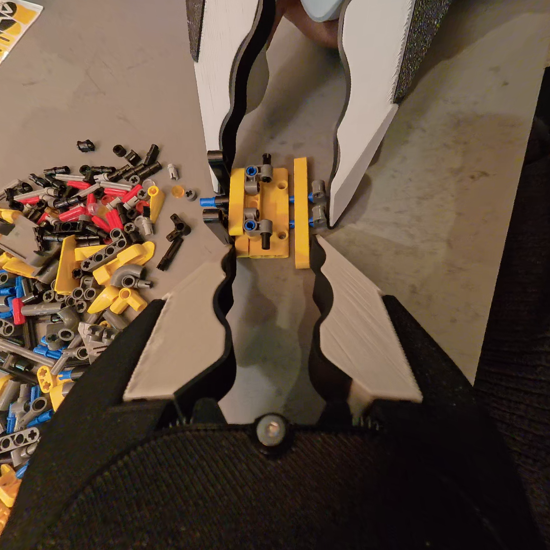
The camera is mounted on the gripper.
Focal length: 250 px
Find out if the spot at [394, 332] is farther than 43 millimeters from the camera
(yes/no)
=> yes
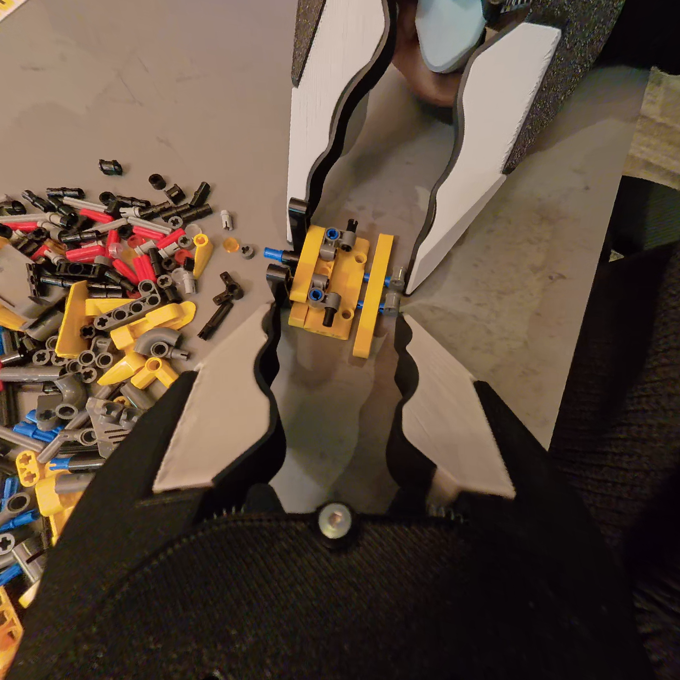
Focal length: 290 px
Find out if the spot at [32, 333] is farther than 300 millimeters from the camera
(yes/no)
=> no
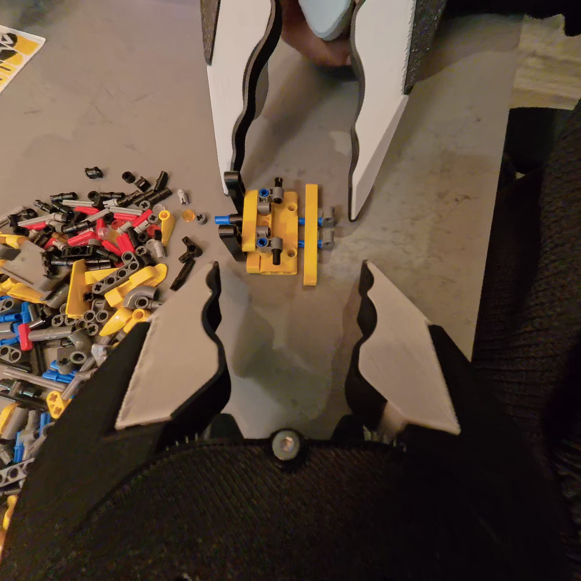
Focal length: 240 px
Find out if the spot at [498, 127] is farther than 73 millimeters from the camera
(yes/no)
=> yes
